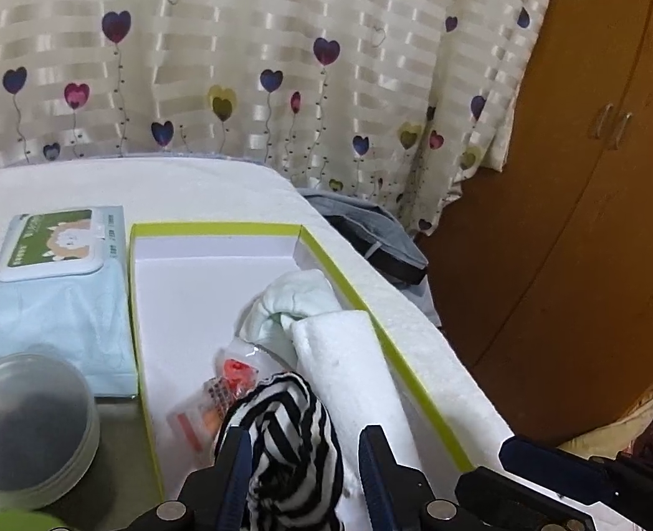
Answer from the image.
From the round lidded plastic tub @ x=23, y=431, how far is the rolled white towel @ x=347, y=369, in millimeters? Leave out the unit.

151

Distance between the wipes pack @ x=60, y=282 and the green-rimmed white box @ x=154, y=350 please
(in millimeters) Leave out the unit.

80

From where this photo was taken, how far away is the black-and-white striped sock @ x=291, y=462, in millimeters? Leave out the unit.

129

Let me know the depth of the small plastic packet @ x=216, y=400. (in millimeters) Leave out the unit.

166

